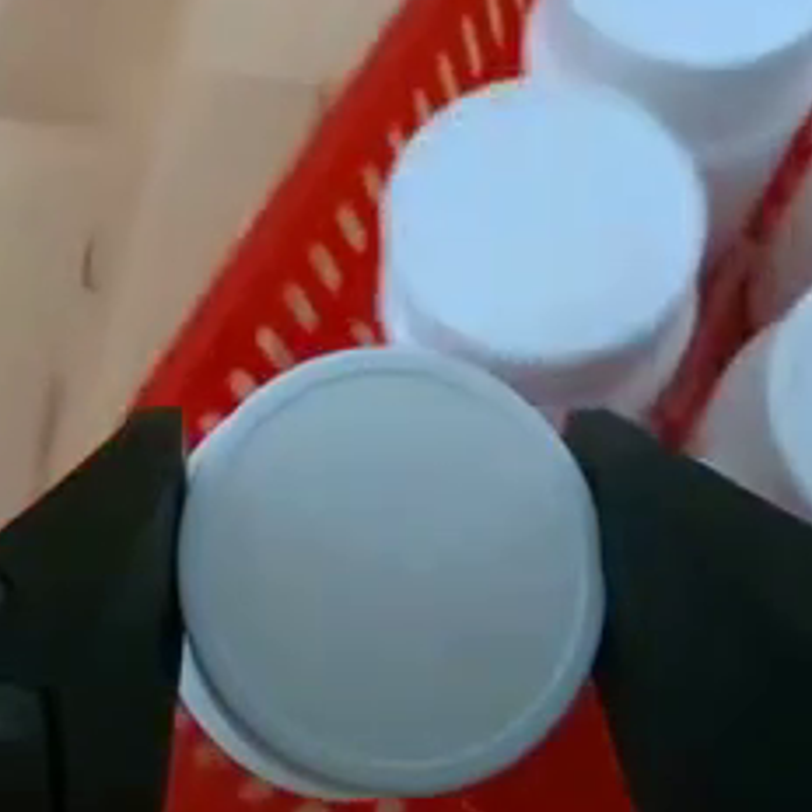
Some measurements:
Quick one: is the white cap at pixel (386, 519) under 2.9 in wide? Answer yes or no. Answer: Yes
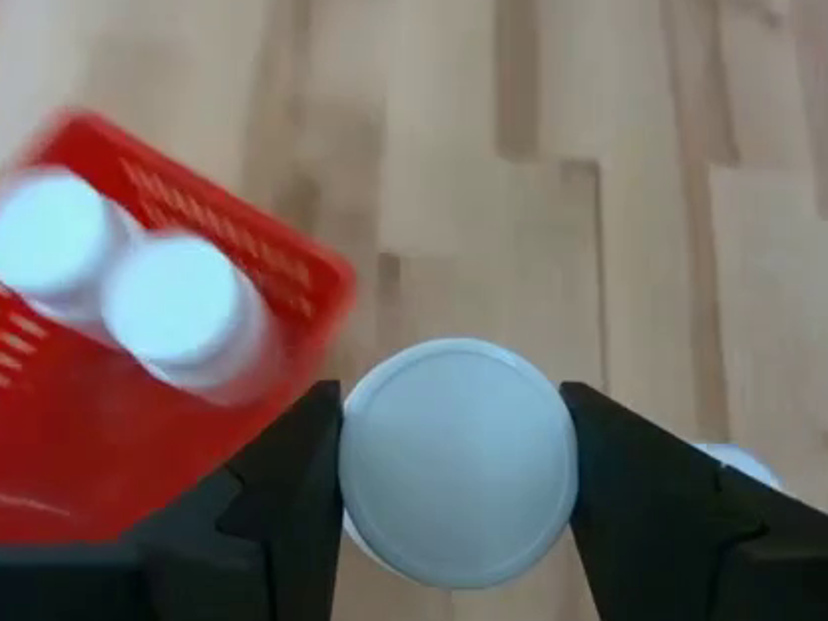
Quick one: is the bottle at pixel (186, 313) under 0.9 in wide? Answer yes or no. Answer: No
